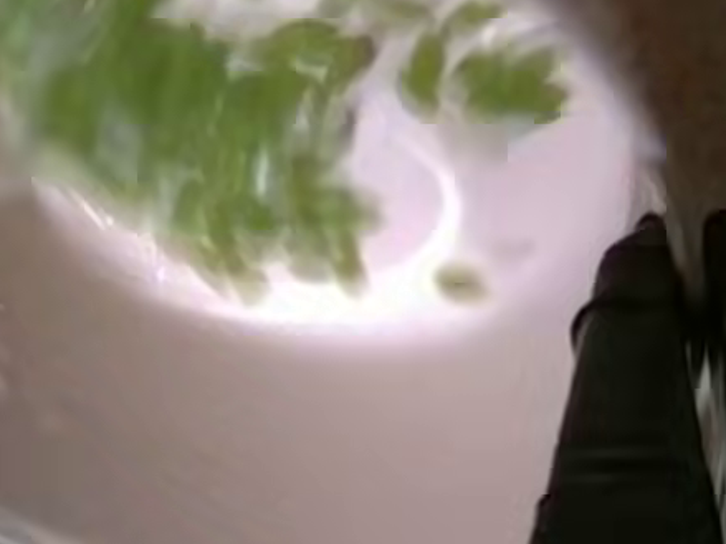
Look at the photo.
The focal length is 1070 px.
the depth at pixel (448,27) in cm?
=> I'd estimate 15.6 cm.
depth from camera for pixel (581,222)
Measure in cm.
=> Estimated at 16.5 cm.
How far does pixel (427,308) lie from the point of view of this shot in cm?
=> Close to 18.6 cm.
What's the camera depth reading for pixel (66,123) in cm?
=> About 19.3 cm.
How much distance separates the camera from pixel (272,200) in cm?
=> About 18.4 cm.
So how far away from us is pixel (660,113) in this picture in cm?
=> Close to 14.9 cm.
